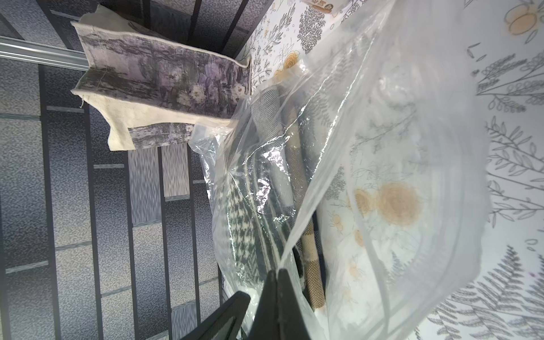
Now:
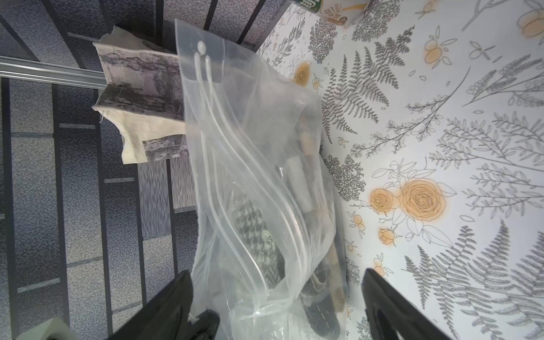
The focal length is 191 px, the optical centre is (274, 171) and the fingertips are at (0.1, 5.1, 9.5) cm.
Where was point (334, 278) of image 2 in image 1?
[312, 274]
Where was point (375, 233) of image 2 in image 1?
[352, 234]
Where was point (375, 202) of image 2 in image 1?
[353, 203]
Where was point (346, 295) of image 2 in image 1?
[324, 293]
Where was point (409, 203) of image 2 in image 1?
[385, 206]
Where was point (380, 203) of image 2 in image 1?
[358, 204]
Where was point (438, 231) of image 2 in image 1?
[410, 237]
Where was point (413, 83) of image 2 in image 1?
[396, 79]
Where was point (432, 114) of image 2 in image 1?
[411, 115]
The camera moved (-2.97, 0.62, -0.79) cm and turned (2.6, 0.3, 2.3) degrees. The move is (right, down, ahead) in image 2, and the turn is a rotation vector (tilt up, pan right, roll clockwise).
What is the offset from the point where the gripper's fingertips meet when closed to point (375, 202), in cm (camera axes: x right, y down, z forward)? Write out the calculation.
Match in image 1: (353, 203)
Lens distortion: small
Without the rotation = (353, 203) rotated by (-2.6, -0.3, -2.3) degrees = (354, 209)
Disparity in x = 354 - 375 = -21 px
Pixels from centre = 354 - 274 = 80 px
Depth = (focal length * move right - pixels from centre * move ahead) / disparity = (191 * (-2.97) - 80 * (-0.79)) / (-21) = (-567.27 - (-63.2)) / (-21) = -504.07 / (-21) = 24.0 cm
Right of the camera: about 12.7 cm
Down from the camera: about 3.7 cm
From the fingertips = (right, down, depth) - fingertips = (12.7, 3.7, 24.0) - (0.1, 5.1, 9.5) = (12.6, -1.4, 14.5) cm
Between the fingers? no
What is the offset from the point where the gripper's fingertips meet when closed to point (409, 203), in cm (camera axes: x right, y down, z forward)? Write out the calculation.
Match in image 1: (385, 206)
Lens distortion: small
Without the rotation = (385, 206) rotated by (-2.6, -0.3, -2.3) degrees = (386, 210)
Disparity in x = 386 - 409 = -23 px
Pixels from centre = 386 - 274 = 112 px
Depth = (focal length * move right - pixels from centre * move ahead) / disparity = (191 * (-2.97) - 112 * (-0.79)) / (-23) = (-567.27 - (-88.48)) / (-23) = -478.79 / (-23) = 20.8 cm
Right of the camera: about 14.8 cm
Down from the camera: about 3.2 cm
From the fingertips = (right, down, depth) - fingertips = (14.8, 3.2, 20.8) - (0.1, 5.1, 9.5) = (14.7, -1.9, 11.3) cm
Between the fingers? no
